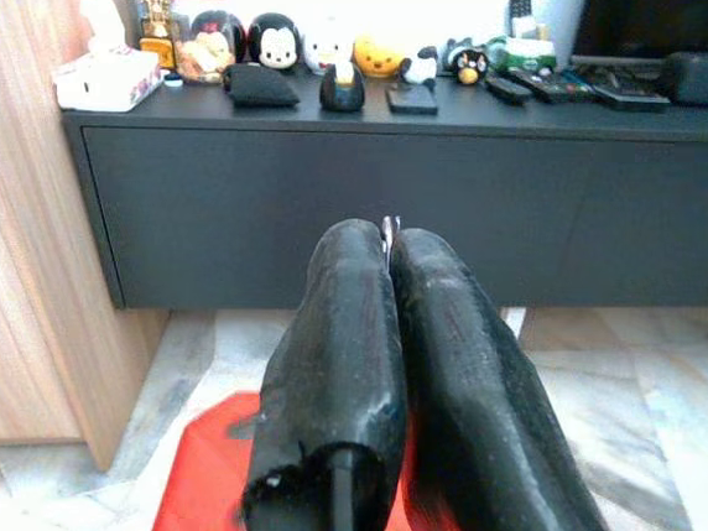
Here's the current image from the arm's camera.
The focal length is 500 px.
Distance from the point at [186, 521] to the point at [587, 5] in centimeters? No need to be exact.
Around 103 centimeters, point to point.
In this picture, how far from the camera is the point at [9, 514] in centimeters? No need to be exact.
Somewhere near 79 centimeters.
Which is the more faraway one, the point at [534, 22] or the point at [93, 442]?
the point at [534, 22]
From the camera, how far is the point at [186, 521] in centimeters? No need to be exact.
Approximately 33 centimeters.
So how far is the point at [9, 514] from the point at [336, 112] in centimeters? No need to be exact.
They're about 80 centimeters apart.
